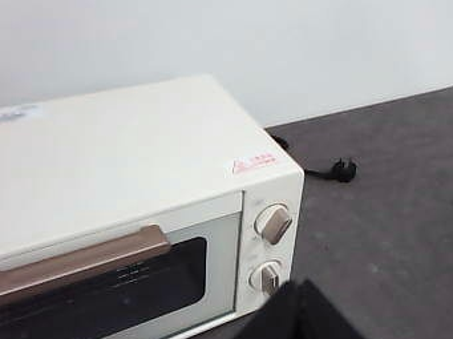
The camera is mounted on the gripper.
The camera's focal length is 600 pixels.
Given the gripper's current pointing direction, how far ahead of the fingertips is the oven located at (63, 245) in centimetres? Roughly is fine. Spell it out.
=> twenty-nine centimetres
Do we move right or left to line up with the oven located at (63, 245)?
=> left
